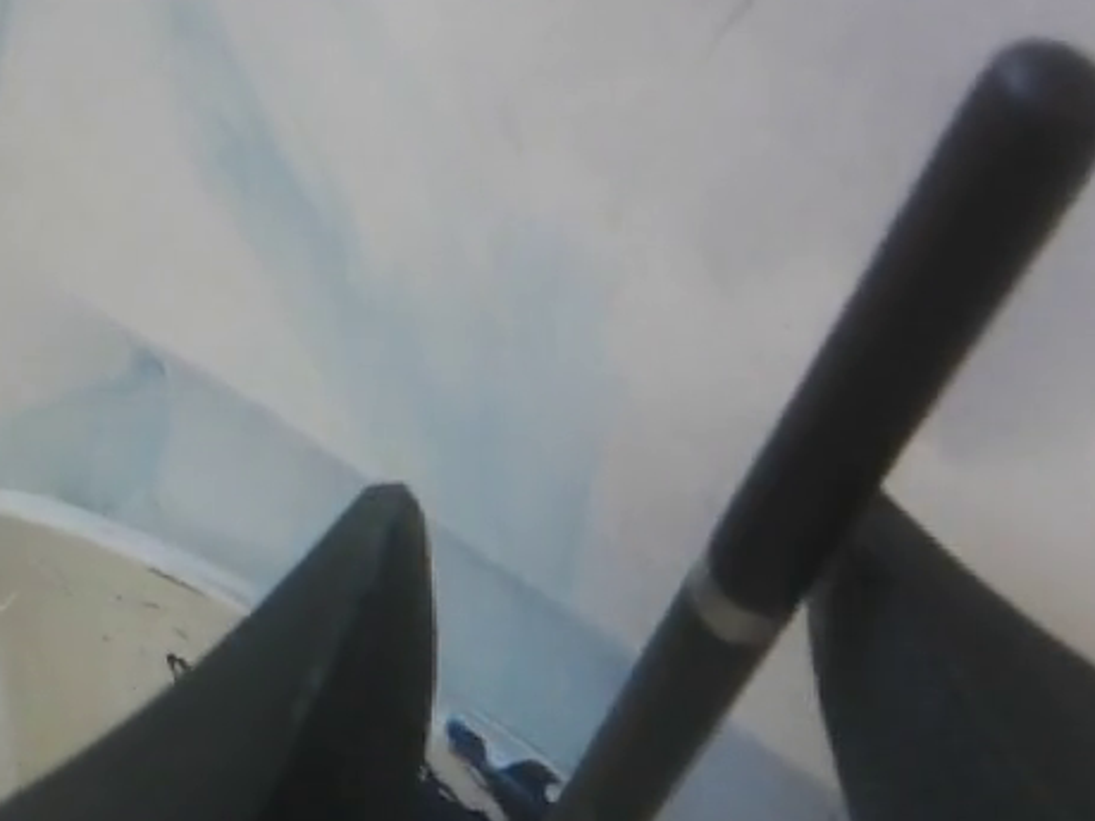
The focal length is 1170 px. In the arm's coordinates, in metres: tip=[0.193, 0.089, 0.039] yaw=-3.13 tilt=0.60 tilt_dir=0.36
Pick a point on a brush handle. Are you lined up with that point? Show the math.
Brush handle: pixel (881, 383)
Spot straight below the gripper: (745, 419)
Offset right in the picture ≈ 0.025 m
Offset up in the picture ≈ 0.042 m
Picture right, in the arm's axes = (cos(yaw), sin(yaw)) = (cos(-3.13), sin(-3.13)) = (-1.000, -0.012)
Picture up, in the arm's axes = (-sin(yaw), cos(yaw)) = (0.012, -1.000)
Move = offset right × picture right + offset up × picture up = 0.025 × (-1.000, -0.012) + 0.042 × (0.012, -1.000) = (-0.024, -0.042) m
Goal = tip + move = (0.193, 0.089) + (-0.024, -0.042) = (0.169, 0.047) m
Length of the move = √((-0.024)² + (-0.042)²) = 0.048 m
Lined up (within 0.02 m)? 0.048 ≥ 0.02, so no
